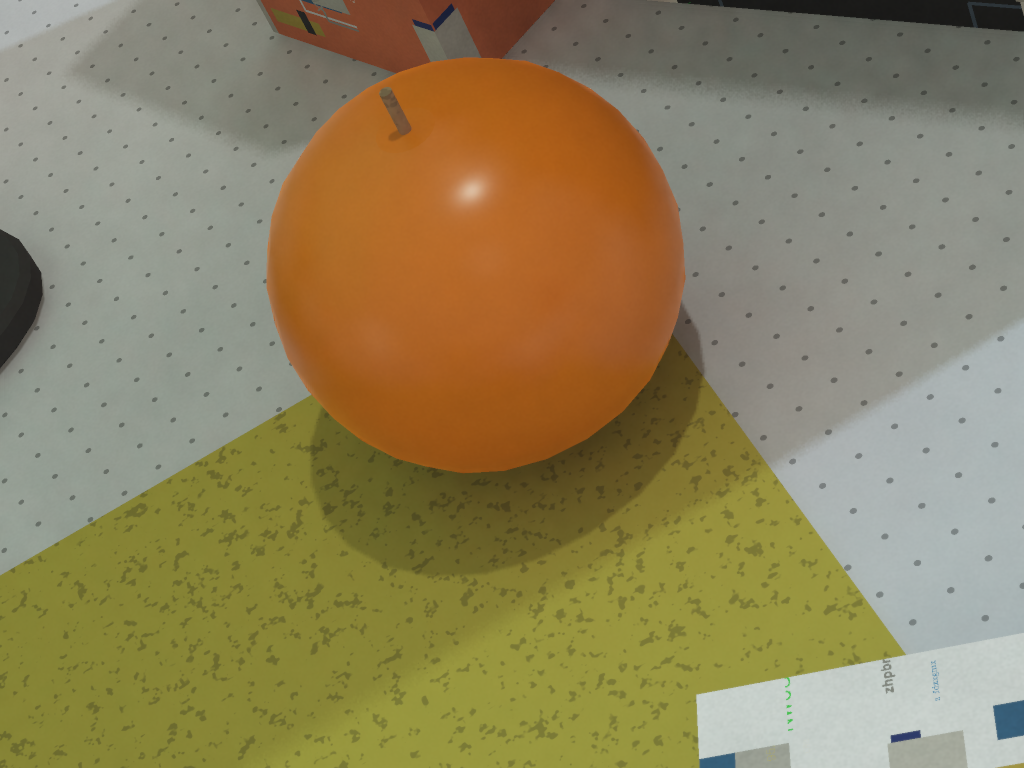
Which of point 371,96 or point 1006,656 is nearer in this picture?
point 1006,656

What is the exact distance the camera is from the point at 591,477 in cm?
50.1

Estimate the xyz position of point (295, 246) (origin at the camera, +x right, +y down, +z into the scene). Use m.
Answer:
(-0.041, -0.026, 0.472)

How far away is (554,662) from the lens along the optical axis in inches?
18.65

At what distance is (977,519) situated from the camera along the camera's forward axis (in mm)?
463

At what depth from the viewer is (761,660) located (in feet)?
1.501

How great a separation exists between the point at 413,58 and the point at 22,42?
0.135m

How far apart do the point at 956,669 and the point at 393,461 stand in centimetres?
15.1

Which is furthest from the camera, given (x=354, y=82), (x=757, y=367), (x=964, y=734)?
(x=354, y=82)

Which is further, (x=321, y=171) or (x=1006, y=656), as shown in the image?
(x=321, y=171)

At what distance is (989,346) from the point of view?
488mm

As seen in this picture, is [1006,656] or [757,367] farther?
[757,367]

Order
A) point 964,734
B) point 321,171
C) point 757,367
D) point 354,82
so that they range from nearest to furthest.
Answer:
point 964,734 < point 321,171 < point 757,367 < point 354,82

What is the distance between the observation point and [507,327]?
0.457m

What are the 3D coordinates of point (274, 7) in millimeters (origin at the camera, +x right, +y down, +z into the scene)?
(-60, -94, 624)

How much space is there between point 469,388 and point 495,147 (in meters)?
0.045

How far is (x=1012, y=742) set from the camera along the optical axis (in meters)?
0.400

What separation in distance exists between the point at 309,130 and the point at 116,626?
5.73 inches

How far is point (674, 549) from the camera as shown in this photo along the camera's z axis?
1.579 feet

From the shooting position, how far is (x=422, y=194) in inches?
18.04

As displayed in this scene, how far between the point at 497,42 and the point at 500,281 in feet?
0.502

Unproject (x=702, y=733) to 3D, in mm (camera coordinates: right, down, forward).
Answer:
(32, 59, 422)

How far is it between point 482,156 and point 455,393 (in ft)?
0.145
